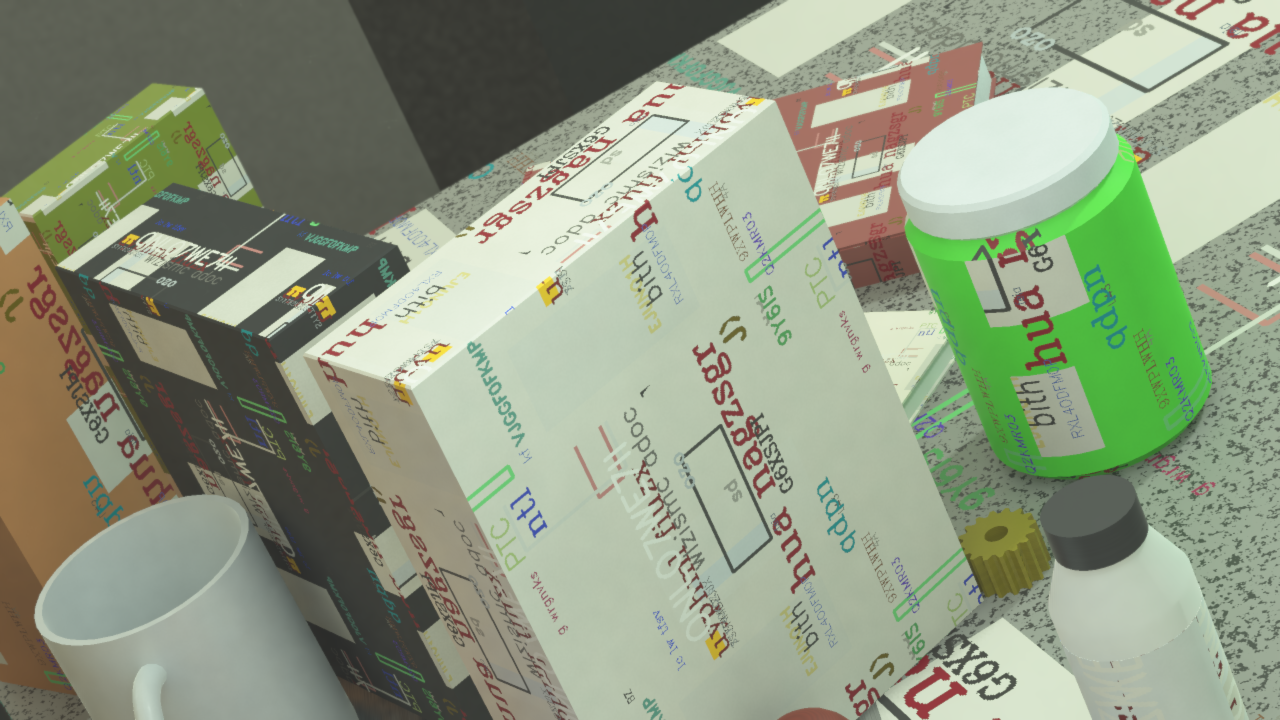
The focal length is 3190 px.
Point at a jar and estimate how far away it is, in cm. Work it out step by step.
Pixel: (1053, 284)
Edges: (942, 325), (1165, 245)
Span in the image = √((1165 - 942)² + (325 - 245)²) = 237 px
Real span ≈ 8.4 cm
Distance = focal length × real span / span in the image = 3190 × 8.4 / 237 = 113.1 cm
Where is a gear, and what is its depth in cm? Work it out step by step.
Pixel: (1005, 552)
Edges: (990, 513), (1021, 588)
Span in the image = √((1021 - 990)² + (588 - 513)²) = 81 px
Real span ≈ 3.0 cm
Distance = focal length × real span / span in the image = 3190 × 3.0 / 81 = 118.1 cm
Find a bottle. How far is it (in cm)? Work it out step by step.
Pixel: (1132, 611)
Edges: (1060, 638), (1199, 586)
Span in the image = √((1199 - 1060)² + (638 - 586)²) = 148 px
Real span ≈ 4.5 cm
Distance = focal length × real span / span in the image = 3190 × 4.5 / 148 = 97.0 cm
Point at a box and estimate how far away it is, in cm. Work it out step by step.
Pixel: (653, 436)
Edges: (419, 576), (874, 338)
Span in the image = √((874 - 419)² + (576 - 338)²) = 513 px
Real span ≈ 17.2 cm
Distance = focal length × real span / span in the image = 3190 × 17.2 / 513 = 107.0 cm
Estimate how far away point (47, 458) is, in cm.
126.4
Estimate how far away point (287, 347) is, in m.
1.08
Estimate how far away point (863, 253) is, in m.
1.33
